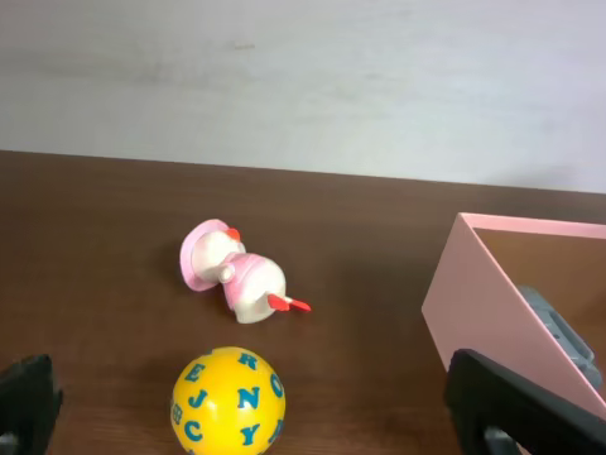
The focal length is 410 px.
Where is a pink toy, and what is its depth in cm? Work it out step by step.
Location: (217, 260)
Opposite edges: (187, 237), (274, 310)
Apparent span = sqrt((274 - 187)**2 + (310 - 237)**2) = 114 px
True span ~ 10.0 cm
Distance = focal length * true span / apparent span = 410 * 10.0 / 114 = 36.0 cm
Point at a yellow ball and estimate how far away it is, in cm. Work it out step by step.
Location: (227, 400)
Opposite edges: (172, 401), (284, 401)
Apparent span = 284 - 172 = 112 px
True span ~ 6.5 cm
Distance = focal length * true span / apparent span = 410 * 6.5 / 112 = 23.8 cm
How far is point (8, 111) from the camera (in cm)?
58.1
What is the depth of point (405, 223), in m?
0.51
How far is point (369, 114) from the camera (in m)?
0.58
